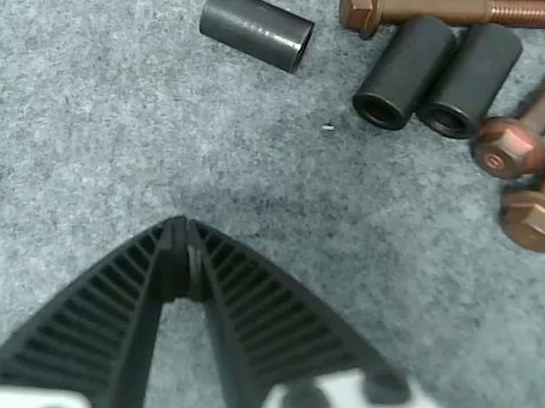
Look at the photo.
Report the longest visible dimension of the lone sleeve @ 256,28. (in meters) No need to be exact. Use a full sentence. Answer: The physical length of the lone sleeve @ 256,28 comes to roughly 0.03 meters.
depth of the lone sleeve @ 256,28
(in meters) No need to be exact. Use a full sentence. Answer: The depth of the lone sleeve @ 256,28 is 0.16 meters.
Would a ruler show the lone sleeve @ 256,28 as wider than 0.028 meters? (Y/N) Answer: N
